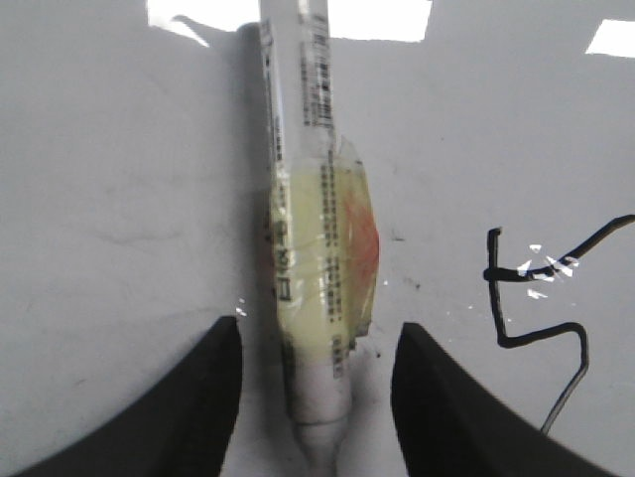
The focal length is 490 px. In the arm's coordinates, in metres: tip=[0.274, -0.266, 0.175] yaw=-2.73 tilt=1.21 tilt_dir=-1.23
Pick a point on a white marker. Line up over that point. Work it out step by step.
White marker: pixel (317, 257)
Spot straight below the gripper: (316, 358)
Error right in the picture: about -0.006 m
Error up in the picture: about 0.004 m
Picture right, in the arm's axes = (cos(yaw), sin(yaw)) = (cos(-2.73), sin(-2.73)) = (-0.916, -0.400)
Picture up, in the arm's axes = (-sin(yaw), cos(yaw)) = (0.400, -0.916)
Move = error right * picture right + error up * picture up = -0.006 * (-0.916, -0.400) + 0.004 * (0.400, -0.916) = (0.007, -0.001) m
New position = tip + move = (0.274, -0.266) + (0.007, -0.001) = (0.281, -0.267) m
Length of the move = sqrt(0.007^2 + (-0.001)^2) = 0.007 m
Already lined up (within 0.02 m)? 0.007 < 0.02, so yes
